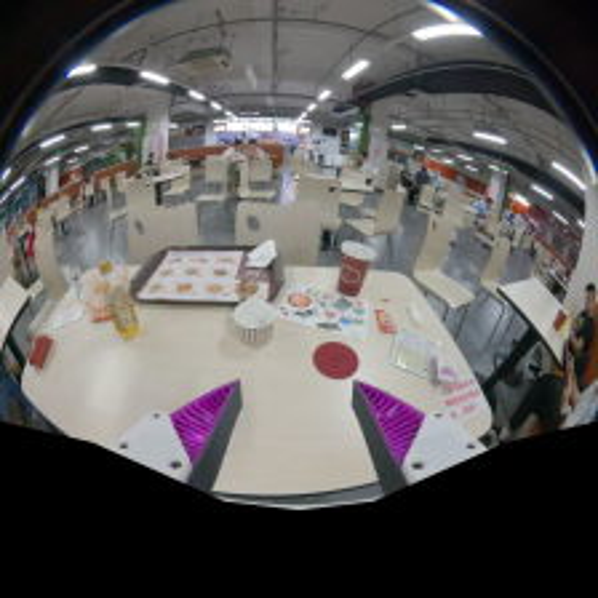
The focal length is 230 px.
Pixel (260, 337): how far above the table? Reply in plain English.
Pixel (260, 337) is 2.8 cm above the table.
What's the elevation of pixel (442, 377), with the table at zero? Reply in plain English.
Relative to the table, the height of pixel (442, 377) is 2.2 cm.
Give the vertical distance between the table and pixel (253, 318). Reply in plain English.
Relative to the table, the height of pixel (253, 318) is 5.4 cm.
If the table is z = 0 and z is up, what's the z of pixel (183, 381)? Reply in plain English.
Pixel (183, 381) is 0.0 cm above the table.
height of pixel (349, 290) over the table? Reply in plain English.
Relative to the table, the height of pixel (349, 290) is 1.6 cm.
